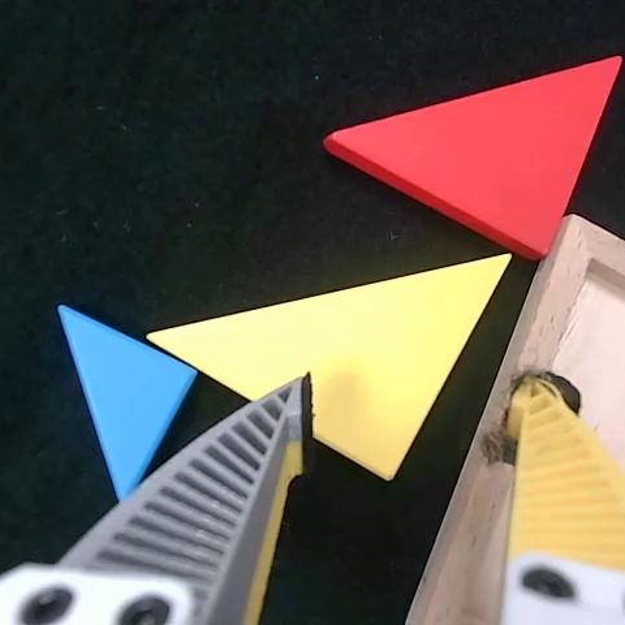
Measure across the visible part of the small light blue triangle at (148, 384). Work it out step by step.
Real size: about 2.4 cm
Opposite edges: (87, 403), (194, 370)
Size in the image = sqrt((194 - 87)^2 + (403 - 370)^2) = 112 px
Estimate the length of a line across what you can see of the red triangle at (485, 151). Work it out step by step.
Real size: about 4.3 cm
Opposite edges: (471, 96), (512, 250)
Size in the image = sqrt((512 - 471)^2 + (250 - 96)^2) = 159 px
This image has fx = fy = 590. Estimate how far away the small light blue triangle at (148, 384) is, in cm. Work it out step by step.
Distance from the camera = focal length * real size / size in the image = 590 * 2.4 / 112 = 12.6 cm
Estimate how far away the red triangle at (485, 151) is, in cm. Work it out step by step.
Distance from the camera = focal length * real size / size in the image = 590 * 4.3 / 159 = 16.0 cm
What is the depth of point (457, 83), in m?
0.167
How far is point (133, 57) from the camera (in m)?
0.150
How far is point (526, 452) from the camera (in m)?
0.113
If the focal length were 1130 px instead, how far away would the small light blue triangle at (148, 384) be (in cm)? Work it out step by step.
Distance from the camera = focal length * real size / size in the image = 1130 * 2.4 / 112 = 24.2 cm
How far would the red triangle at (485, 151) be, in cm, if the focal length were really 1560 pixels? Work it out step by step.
Distance from the camera = focal length * real size / size in the image = 1560 * 4.3 / 159 = 42.2 cm
